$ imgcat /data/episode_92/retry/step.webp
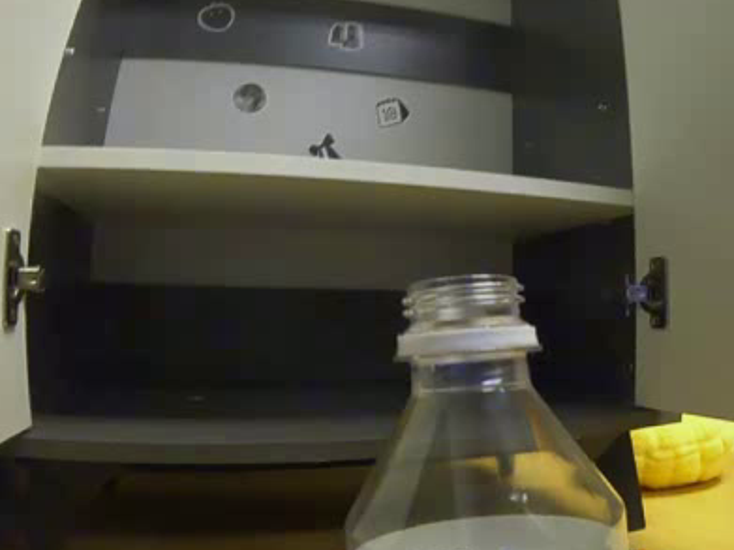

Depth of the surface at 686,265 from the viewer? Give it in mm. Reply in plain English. From where the picture was taken, the surface at 686,265 is about 404 mm away.
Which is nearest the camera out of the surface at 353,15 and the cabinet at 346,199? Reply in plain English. Between the surface at 353,15 and the cabinet at 346,199, the one closer to the camera is the cabinet at 346,199.
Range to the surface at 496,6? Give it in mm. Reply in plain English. The camera is separated from the surface at 496,6 by 756 mm.
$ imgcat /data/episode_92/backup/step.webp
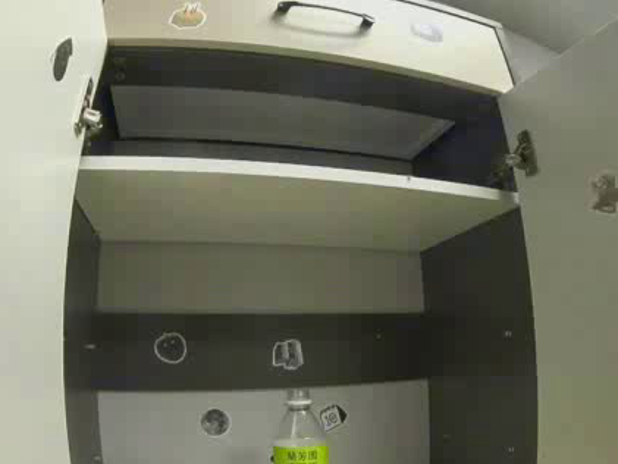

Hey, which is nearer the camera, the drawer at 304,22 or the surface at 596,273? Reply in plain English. Weighing the drawer at 304,22 against the surface at 596,273 for camera distance, the nearer is the surface at 596,273.
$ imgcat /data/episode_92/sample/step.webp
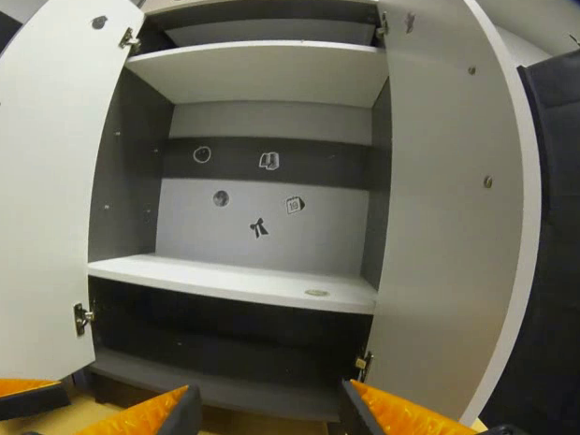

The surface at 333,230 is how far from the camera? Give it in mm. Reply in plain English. The range from the camera to the surface at 333,230 is 626 mm.
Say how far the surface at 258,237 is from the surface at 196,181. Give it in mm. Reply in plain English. Going straight from the surface at 258,237 to the surface at 196,181 covers 201 mm.
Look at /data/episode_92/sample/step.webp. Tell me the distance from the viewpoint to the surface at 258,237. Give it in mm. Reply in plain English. The surface at 258,237 sits 637 mm from the camera.
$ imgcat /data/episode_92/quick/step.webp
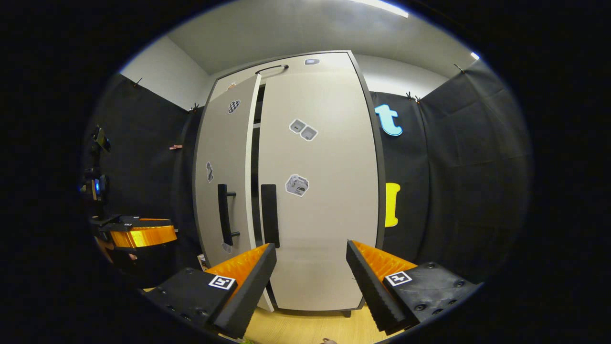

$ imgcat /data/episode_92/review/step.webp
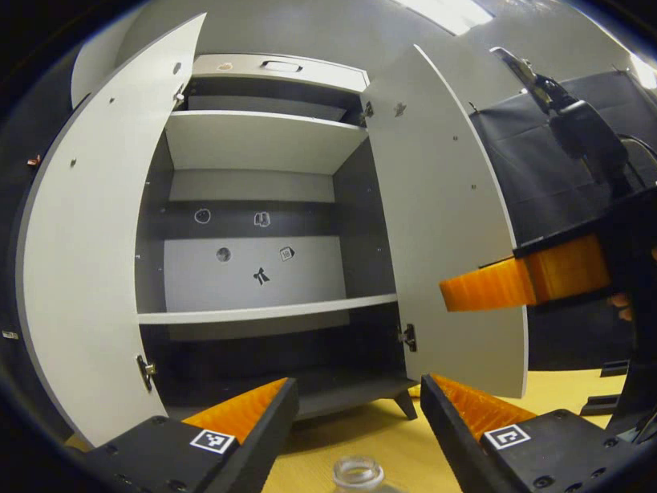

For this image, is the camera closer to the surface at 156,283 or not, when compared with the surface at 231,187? Yep
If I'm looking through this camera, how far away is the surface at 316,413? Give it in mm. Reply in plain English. The surface at 316,413 appears at a camera distance of 359 mm.
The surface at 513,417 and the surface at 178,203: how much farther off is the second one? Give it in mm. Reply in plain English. Behind the surface at 513,417, at a greater camera distance, sits the surface at 178,203, by 544 mm.
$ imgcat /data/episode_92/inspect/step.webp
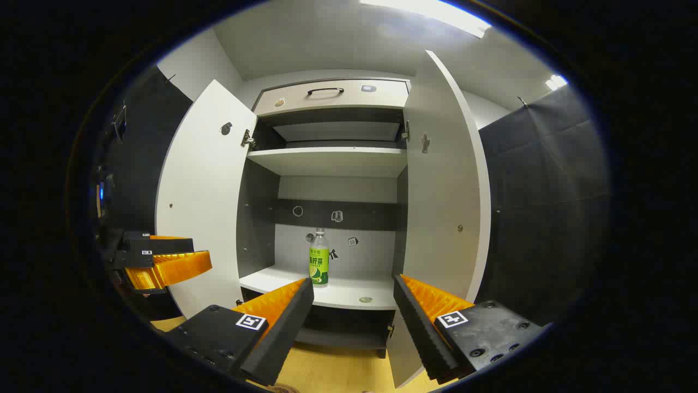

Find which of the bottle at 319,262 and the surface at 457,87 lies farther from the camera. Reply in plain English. Comparing how far the bottle at 319,262 and the surface at 457,87 are from the camera, the farther is the bottle at 319,262.
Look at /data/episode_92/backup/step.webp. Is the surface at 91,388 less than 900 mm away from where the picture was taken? Yep
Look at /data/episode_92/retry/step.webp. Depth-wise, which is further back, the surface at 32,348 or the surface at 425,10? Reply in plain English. As for the surface at 32,348 and the surface at 425,10, the farther away is the surface at 425,10.
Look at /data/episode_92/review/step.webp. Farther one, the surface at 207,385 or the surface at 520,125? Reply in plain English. Comparing how far the surface at 207,385 and the surface at 520,125 are from the camera, the farther is the surface at 520,125.
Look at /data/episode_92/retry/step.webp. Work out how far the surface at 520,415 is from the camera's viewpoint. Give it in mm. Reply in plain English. The camera is separated from the surface at 520,415 by 118 mm.
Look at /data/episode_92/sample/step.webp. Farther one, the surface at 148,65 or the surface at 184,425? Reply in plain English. Of the two, the surface at 148,65 and the surface at 184,425, the farther is the surface at 148,65.
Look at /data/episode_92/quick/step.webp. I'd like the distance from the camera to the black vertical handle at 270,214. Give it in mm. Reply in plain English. The black vertical handle at 270,214 lies at roughly 302 mm from the camera.
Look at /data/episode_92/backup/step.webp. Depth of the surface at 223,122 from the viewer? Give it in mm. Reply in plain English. The surface at 223,122 lies at roughly 643 mm from the camera.
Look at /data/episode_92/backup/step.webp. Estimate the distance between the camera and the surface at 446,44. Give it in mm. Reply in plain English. Measured from the camera, the surface at 446,44 is 554 mm away.
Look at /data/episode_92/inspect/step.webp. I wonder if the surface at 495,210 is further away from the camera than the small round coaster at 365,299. Yep
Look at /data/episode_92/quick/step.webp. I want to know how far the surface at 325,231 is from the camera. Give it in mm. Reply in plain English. Looking through the camera, the surface at 325,231 is about 301 mm away.
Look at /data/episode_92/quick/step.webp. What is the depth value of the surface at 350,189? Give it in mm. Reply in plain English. The image puts the surface at 350,189 at a depth of 303 mm.
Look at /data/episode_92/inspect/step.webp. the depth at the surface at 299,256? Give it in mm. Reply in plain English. The scene depth at the surface at 299,256 is 629 mm.
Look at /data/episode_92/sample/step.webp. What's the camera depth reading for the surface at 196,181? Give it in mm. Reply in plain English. The surface at 196,181 appears at a camera distance of 651 mm.
